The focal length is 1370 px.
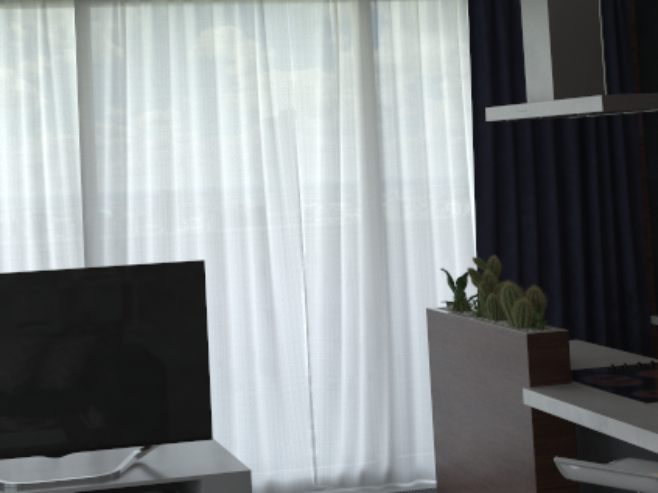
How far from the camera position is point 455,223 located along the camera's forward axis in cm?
730

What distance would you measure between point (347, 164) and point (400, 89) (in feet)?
1.63

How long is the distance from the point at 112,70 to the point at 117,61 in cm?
7

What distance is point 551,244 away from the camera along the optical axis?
7363 mm

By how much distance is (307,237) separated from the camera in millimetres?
7015

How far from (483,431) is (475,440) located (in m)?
0.10

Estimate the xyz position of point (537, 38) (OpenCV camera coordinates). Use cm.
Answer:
(89, -89, 587)

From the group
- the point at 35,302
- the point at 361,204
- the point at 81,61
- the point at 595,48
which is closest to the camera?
the point at 35,302

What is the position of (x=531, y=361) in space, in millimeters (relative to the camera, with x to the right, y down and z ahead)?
(771, 431, 5484)

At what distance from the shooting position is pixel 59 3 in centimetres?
660

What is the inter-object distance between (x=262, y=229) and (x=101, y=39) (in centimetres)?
124

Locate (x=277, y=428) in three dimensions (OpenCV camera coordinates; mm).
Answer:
(-261, 889, 7005)

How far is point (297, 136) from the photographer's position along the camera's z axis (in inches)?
275

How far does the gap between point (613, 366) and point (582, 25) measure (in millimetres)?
1405

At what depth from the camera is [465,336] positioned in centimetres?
604

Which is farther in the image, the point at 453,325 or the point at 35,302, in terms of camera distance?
the point at 453,325

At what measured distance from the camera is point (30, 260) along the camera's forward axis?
6.66 meters

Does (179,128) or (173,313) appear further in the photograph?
(179,128)

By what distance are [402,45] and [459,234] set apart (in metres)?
1.02

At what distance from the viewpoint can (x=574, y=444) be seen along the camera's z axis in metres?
5.56

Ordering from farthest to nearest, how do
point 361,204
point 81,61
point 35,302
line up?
point 361,204 → point 81,61 → point 35,302

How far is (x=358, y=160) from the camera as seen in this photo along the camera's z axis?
7.13 m
